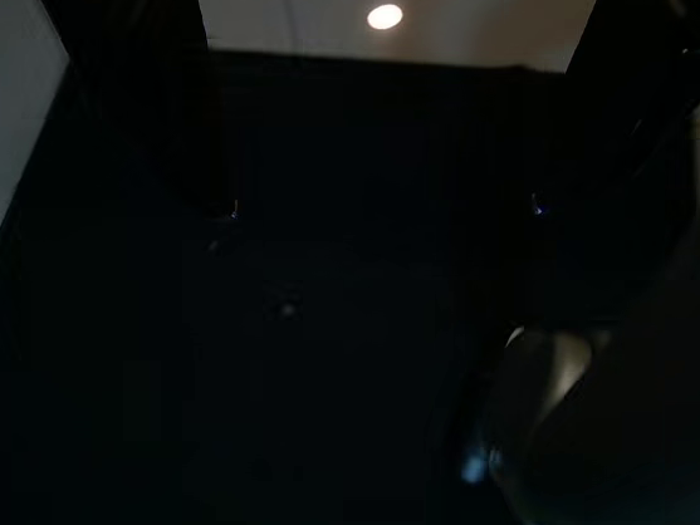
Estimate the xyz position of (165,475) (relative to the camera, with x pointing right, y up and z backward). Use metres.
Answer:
(-0.207, -0.239, -0.552)

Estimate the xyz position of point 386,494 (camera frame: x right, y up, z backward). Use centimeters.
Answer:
(3.8, -24.2, -51.9)

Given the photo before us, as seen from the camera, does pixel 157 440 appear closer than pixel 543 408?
No

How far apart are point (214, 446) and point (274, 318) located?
0.160 meters

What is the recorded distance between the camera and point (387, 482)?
0.523 m

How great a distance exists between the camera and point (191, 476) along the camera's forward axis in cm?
54.8

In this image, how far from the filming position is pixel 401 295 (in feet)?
1.974

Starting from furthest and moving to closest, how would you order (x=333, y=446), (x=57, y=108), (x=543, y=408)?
(x=57, y=108) > (x=333, y=446) > (x=543, y=408)

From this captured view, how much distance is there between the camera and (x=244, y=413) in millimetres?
567

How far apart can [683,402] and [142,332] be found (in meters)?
0.605

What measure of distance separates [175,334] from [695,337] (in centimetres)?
58.3

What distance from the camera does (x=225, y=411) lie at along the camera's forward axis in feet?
1.870

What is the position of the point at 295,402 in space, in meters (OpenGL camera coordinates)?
(-0.062, -0.159, -0.566)

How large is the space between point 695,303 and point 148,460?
585mm

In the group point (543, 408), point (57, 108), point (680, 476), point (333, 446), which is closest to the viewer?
point (680, 476)

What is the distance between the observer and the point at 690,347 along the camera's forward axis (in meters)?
0.110

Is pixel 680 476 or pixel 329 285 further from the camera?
pixel 329 285

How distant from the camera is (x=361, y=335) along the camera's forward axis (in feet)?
1.927

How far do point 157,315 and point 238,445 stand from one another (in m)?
0.191

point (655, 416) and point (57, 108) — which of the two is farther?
point (57, 108)

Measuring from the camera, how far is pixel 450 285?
0.602m

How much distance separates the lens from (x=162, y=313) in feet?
2.037

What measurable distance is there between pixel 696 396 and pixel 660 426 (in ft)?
0.053
